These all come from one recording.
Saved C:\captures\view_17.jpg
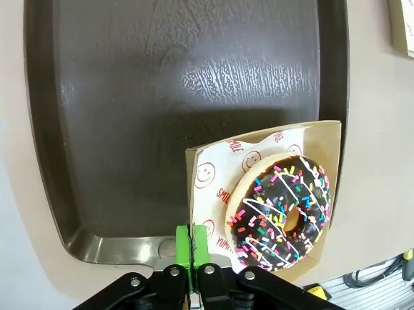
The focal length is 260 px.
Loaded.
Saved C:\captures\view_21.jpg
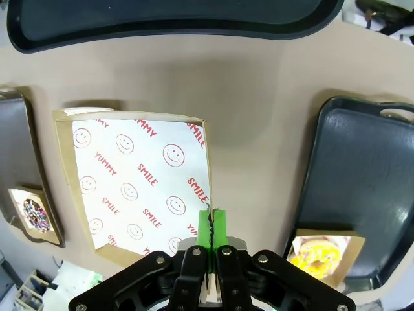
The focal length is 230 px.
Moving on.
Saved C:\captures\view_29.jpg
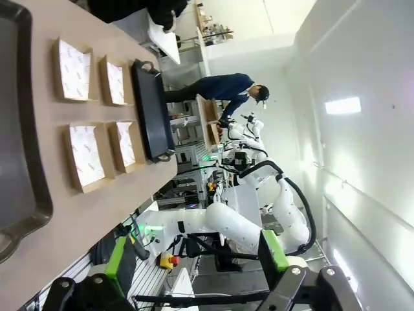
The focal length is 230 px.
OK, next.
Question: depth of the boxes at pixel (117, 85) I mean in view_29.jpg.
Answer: 65.6 cm.

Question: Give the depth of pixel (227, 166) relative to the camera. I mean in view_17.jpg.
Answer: 15.8 cm.

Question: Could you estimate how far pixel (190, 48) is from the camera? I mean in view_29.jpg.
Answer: 368.5 cm.

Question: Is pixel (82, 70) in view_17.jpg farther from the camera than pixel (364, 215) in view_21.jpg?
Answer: Nope.

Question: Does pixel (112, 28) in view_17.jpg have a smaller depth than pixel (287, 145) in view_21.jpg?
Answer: Yep.

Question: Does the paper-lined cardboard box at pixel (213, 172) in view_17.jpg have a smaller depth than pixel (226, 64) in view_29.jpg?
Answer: Yep.

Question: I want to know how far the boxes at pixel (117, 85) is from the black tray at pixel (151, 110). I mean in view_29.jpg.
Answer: 24.3 cm.

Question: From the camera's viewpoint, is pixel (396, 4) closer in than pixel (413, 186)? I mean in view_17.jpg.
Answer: Yep.

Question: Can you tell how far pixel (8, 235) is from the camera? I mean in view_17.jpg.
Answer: 25.1 cm.

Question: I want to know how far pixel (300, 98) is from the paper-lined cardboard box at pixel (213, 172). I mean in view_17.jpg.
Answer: 13.2 cm.

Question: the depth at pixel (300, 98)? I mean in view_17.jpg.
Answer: 23.2 cm.

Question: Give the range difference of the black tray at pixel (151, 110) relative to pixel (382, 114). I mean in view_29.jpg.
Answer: -73.8 cm.

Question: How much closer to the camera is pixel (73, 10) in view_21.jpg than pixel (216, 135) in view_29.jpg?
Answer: 233.5 cm.

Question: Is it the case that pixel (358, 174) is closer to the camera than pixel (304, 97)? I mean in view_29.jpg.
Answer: Yep.

